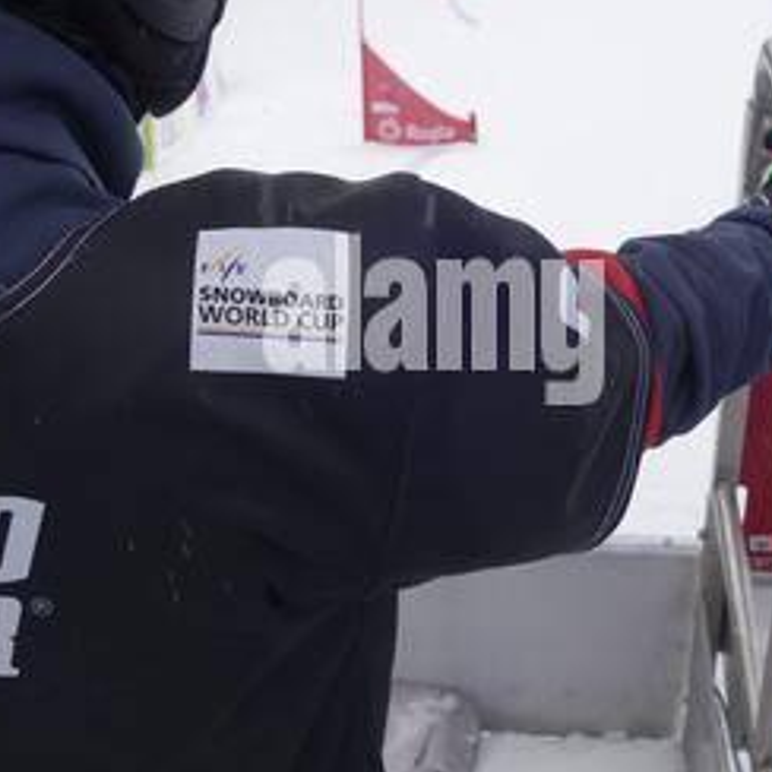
Estimate how far the jacket sleeve at x=514, y=422 lies from the fis snowboard world cup patch at x=273, y=302 in the physical scene. Report lengths in centimetres. Number only.
Answer:
19.1
Measure the point at x=460, y=495 to the point at x=450, y=295, straight line. Report lengths in centimetres. Number only.
Answer:
14.1
Depth reading at the jacket sleeve at x=514, y=422 (centimetres)? Number only.
Answer:
95.4
what depth is the point at x=39, y=564 at
Report lengths in centimetres. Number only.
Answer:
90.9
